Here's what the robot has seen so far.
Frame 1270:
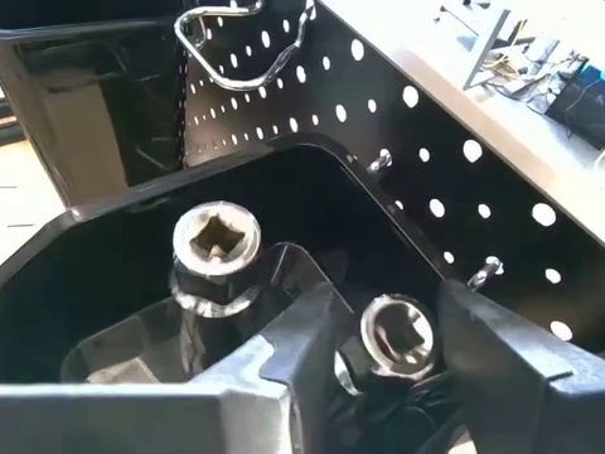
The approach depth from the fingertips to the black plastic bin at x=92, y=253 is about 6 millimetres.
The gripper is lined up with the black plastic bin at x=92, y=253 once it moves 82 millimetres left and 11 millimetres up.
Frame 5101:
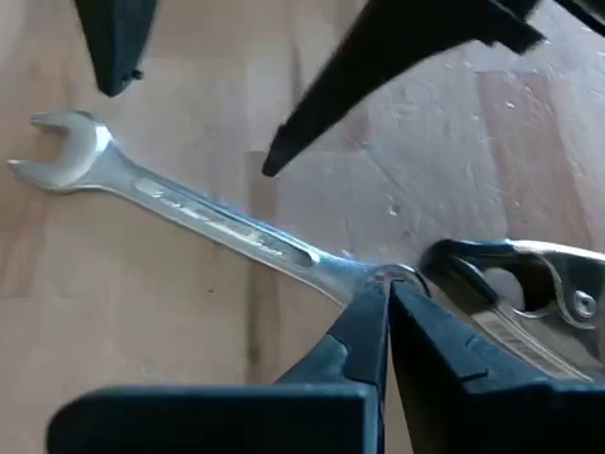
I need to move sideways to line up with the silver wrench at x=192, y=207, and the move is 62 millimetres left.
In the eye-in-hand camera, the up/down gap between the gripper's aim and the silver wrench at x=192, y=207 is 16 millimetres up.
